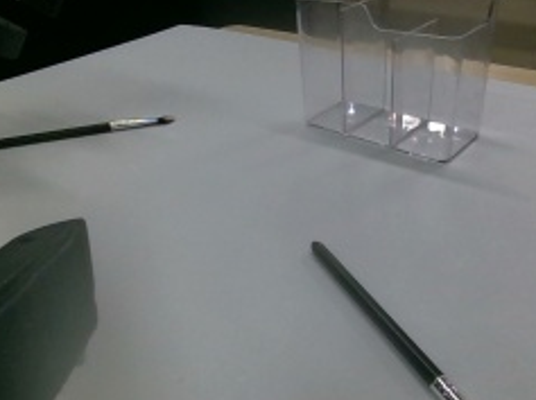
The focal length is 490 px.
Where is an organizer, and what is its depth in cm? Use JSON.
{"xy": [394, 39], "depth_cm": 31.1}
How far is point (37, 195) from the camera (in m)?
0.341
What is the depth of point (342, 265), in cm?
24.7
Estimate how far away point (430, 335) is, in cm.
21.2
